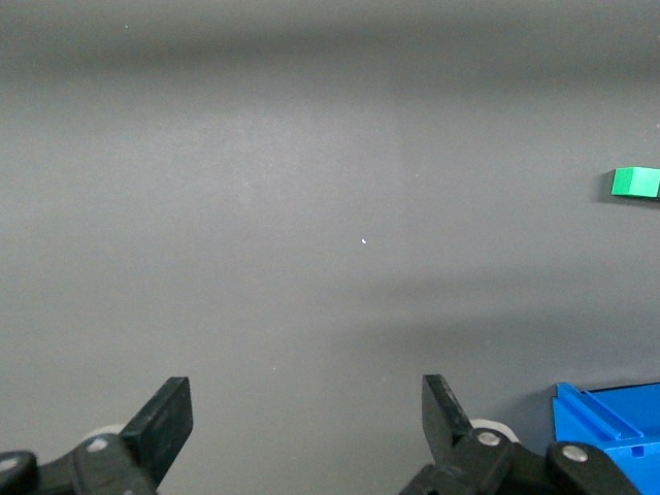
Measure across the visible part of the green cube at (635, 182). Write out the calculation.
Physical size ≈ 3.8 cm
Edges: (635, 167), (635, 197)
Size in pixels = 197 - 167 = 30 px
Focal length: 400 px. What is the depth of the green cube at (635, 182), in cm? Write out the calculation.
Depth = focal length · physical size / size in pixels = 400 · 3.8 / 30 = 50.7 cm
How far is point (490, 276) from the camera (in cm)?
55.8
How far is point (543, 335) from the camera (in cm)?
56.8
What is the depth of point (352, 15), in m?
0.513
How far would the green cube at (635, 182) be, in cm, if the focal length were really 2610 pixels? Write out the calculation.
Depth = focal length · physical size / size in pixels = 2610 · 3.8 / 30 = 330.6 cm
